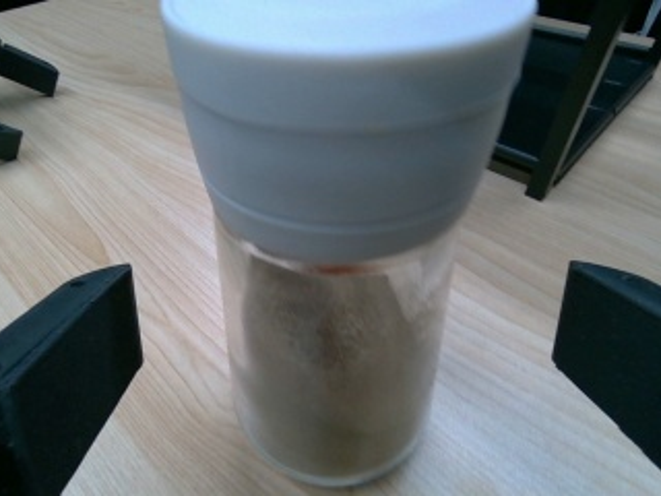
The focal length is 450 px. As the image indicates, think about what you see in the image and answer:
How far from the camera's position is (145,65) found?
1.185ft

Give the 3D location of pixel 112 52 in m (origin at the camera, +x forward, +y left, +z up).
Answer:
(0.379, 0.190, 0.170)

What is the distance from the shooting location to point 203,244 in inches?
8.46

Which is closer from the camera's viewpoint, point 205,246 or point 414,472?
point 414,472

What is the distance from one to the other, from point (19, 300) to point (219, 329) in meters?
0.091

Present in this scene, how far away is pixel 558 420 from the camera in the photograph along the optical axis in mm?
162

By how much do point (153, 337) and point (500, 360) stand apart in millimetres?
138

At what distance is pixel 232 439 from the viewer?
150 millimetres

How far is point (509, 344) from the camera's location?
185mm

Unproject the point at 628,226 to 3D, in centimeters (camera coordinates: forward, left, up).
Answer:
(23.8, -15.3, 1.1)

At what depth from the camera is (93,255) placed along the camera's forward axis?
20.7cm

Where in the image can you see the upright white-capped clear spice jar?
[335, 269]

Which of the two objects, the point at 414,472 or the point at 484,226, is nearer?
the point at 414,472

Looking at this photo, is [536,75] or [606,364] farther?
[536,75]

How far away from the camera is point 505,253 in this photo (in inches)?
8.66

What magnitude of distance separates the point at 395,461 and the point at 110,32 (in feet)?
1.483

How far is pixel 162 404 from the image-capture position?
158 millimetres

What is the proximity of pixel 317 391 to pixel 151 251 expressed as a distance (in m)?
0.131
